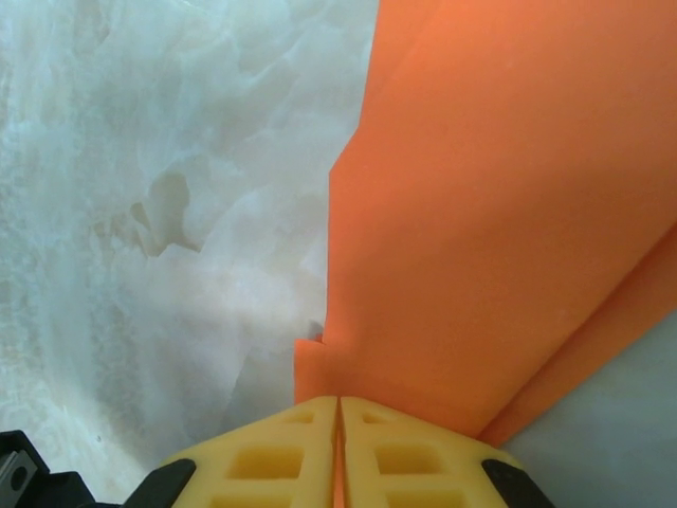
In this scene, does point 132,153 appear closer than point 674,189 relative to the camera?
No

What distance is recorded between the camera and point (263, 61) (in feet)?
0.34

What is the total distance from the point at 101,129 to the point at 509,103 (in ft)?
0.51

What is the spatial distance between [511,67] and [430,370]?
56 millimetres

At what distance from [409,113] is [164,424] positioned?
13.8 centimetres

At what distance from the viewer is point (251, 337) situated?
11.5 centimetres

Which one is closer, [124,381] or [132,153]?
[132,153]

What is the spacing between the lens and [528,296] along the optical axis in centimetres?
7.0

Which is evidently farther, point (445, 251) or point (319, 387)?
point (319, 387)

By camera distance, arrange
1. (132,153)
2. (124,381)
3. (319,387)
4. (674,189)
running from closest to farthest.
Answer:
(674,189), (319,387), (132,153), (124,381)

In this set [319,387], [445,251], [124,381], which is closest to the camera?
[445,251]

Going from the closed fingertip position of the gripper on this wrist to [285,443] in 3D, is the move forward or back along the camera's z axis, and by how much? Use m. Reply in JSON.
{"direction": "back", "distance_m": 0.024}

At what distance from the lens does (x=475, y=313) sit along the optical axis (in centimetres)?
7.6

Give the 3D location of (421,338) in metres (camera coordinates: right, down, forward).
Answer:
(0.016, 0.016, 0.083)

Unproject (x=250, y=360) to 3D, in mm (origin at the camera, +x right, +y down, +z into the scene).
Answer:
(-25, 28, 116)

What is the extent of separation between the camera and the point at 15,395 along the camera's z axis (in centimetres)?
28.5

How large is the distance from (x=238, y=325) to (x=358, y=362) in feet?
0.14

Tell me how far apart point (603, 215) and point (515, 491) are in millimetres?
41

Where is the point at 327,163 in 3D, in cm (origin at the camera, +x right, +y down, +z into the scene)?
(-0.3, -2.1, 9.3)

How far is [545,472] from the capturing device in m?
0.07

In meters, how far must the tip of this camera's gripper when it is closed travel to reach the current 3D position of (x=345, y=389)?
0.006

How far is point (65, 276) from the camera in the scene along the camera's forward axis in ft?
0.67

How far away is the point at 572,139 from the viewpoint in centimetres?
6.2

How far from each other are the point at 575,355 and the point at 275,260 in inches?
2.71

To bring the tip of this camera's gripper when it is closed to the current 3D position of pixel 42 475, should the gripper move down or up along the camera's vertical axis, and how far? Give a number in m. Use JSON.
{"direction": "down", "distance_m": 0.028}

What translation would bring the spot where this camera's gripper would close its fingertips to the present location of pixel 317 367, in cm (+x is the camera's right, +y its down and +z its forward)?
(-0.6, -0.9, 0.6)

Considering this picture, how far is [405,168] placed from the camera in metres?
0.08
